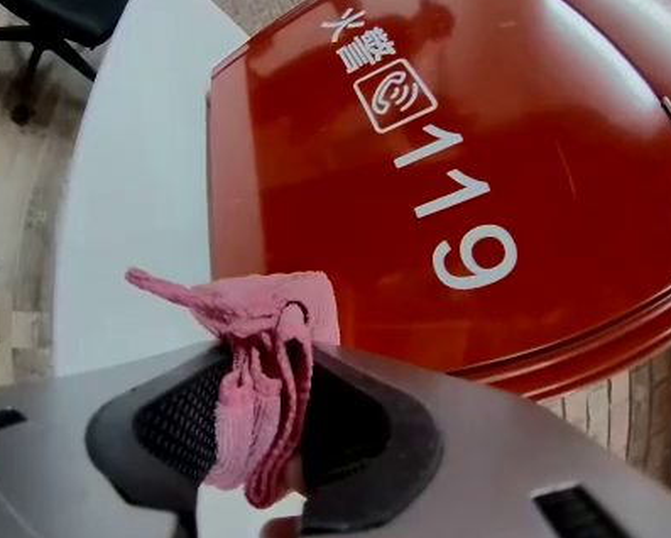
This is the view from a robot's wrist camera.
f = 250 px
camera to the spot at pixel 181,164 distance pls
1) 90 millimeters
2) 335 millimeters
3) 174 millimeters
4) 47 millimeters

3

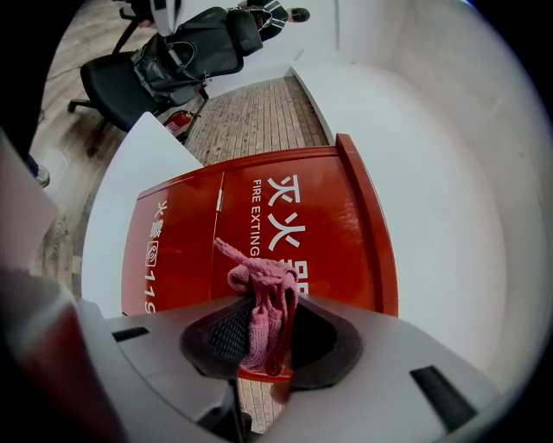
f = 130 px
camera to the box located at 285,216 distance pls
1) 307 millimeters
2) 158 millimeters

2

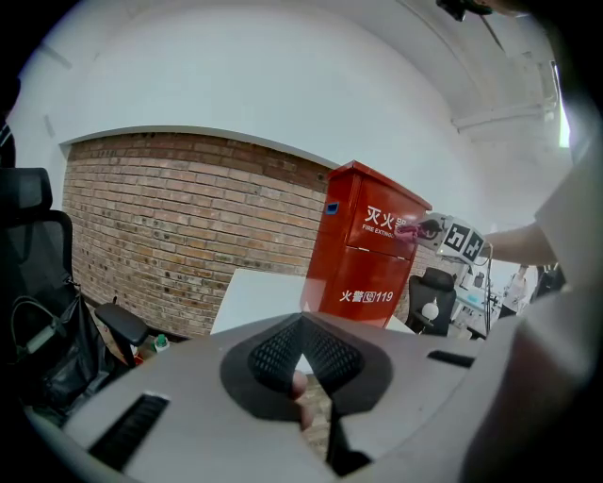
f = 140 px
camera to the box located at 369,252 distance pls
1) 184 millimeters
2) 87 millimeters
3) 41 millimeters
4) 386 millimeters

4

